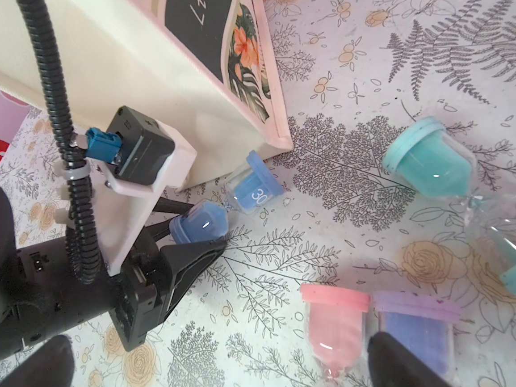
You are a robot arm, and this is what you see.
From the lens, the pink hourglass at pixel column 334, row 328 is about 19 cm away.
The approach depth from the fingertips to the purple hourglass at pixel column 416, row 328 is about 5 cm.
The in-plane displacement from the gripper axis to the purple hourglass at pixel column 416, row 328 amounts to 11 cm to the right and 5 cm down.
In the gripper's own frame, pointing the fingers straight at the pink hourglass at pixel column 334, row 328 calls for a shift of 7 cm to the right and 7 cm down.
